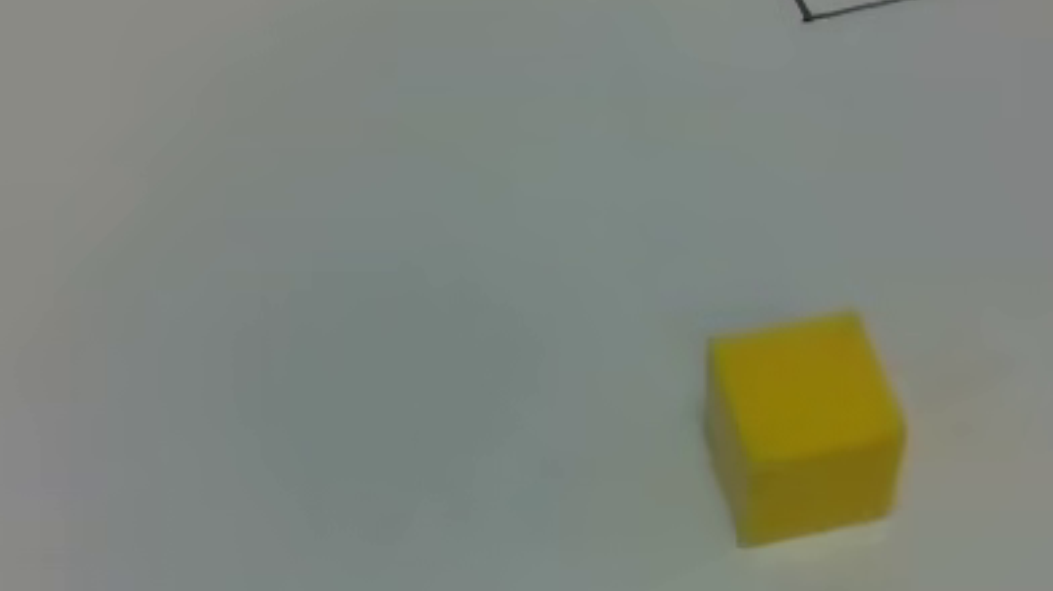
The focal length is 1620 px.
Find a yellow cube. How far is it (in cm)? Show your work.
Pixel: (804, 428)
Edges: (784, 323), (826, 531)
Size in the image = sqrt((826 - 784)^2 + (531 - 323)^2) = 212 px
True size ≈ 5.1 cm
Depth = focal length * true size / size in the image = 1620 * 5.1 / 212 = 39.0 cm
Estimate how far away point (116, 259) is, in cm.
46.0
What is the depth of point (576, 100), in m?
0.51
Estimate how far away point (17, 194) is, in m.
0.48
